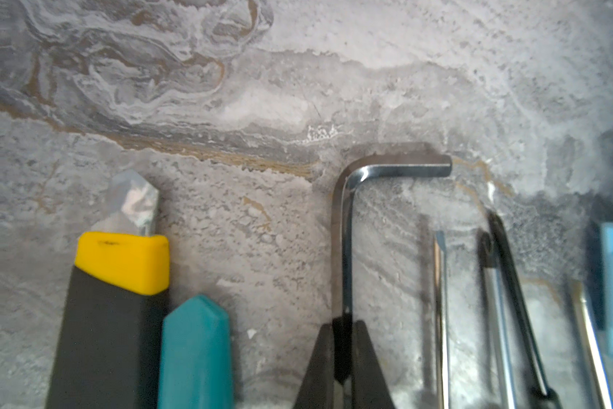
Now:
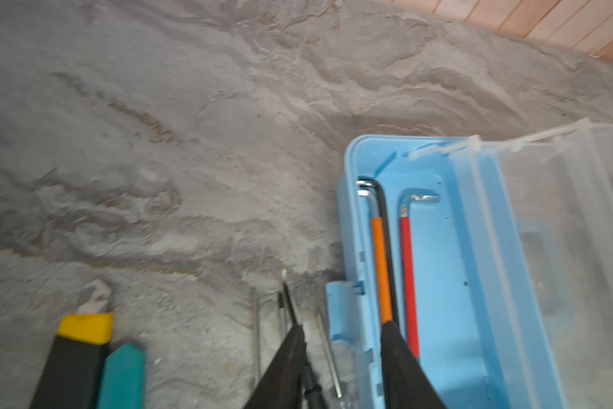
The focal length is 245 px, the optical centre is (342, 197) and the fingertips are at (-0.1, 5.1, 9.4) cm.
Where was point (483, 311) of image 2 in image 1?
out of view
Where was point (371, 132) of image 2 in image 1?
out of view
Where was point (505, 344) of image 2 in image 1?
out of view
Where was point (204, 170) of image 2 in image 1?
out of view
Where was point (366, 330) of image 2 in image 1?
out of view
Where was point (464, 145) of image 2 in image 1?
out of view
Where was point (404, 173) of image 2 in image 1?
out of view
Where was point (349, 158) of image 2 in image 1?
out of view
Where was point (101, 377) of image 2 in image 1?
[160, 349]
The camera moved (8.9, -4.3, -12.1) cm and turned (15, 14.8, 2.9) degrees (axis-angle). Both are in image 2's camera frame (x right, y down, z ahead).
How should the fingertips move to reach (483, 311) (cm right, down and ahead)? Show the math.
Same point in image 1: out of view, so can't triangulate
Depth by eye ≈ 26.1 cm
Right of the camera ≈ 15.1 cm
Down from the camera ≈ 11.3 cm
Offset = (right, down, depth) - fingertips = (15.1, 11.3, 26.1) - (-0.1, 5.1, 9.4) = (15.2, 6.2, 16.7) cm
Would the fingertips close on that exact spot? no
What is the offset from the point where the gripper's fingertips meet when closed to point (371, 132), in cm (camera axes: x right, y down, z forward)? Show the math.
Same point in image 1: out of view, so can't triangulate
Depth by eye ≈ 29.8 cm
Right of the camera ≈ 3.6 cm
Down from the camera ≈ -7.4 cm
Offset = (right, down, depth) - fingertips = (3.6, -7.4, 29.8) - (-0.1, 5.1, 9.4) = (3.7, -12.5, 20.4) cm
Would the fingertips close on that exact spot? no
